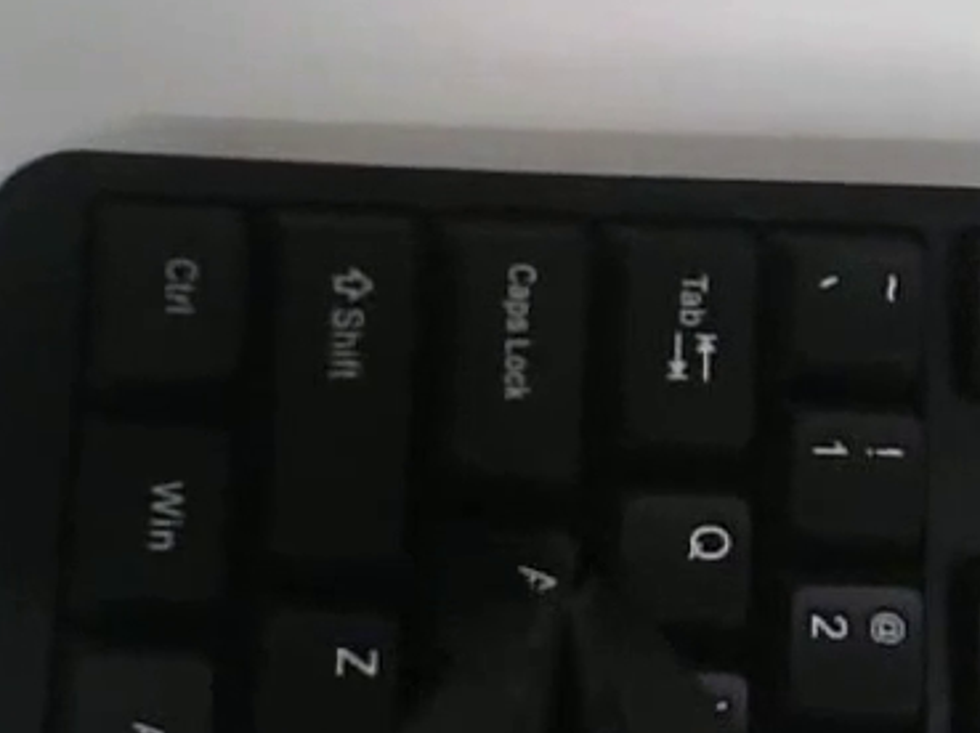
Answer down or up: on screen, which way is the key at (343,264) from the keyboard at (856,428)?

up

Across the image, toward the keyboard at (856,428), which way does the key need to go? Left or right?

right

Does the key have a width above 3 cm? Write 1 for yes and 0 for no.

0

